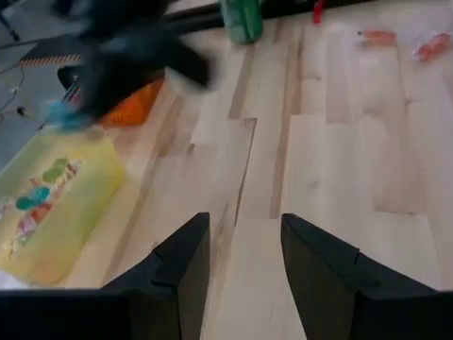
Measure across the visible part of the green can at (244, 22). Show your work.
True size ≈ 6.4 cm
Edge pixels: (224, 22), (261, 22)
Size in the image = 261 - 224 = 37 px
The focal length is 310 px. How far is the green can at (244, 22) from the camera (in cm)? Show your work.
Distance = focal length · true size / size in the image = 310 · 6.4 / 37 = 53.6 cm
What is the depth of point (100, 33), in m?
0.23
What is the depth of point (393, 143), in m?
0.33
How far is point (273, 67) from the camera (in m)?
0.48
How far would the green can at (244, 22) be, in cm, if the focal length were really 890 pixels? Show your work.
Distance = focal length · true size / size in the image = 890 · 6.4 / 37 = 153.9 cm
